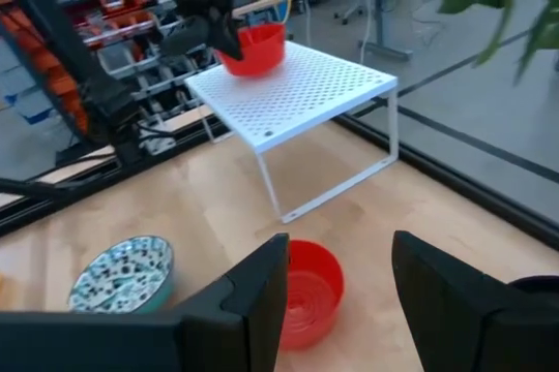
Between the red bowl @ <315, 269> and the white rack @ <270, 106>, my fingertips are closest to the red bowl.
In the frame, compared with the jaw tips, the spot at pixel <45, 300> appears lower.
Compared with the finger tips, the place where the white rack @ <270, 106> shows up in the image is higher.
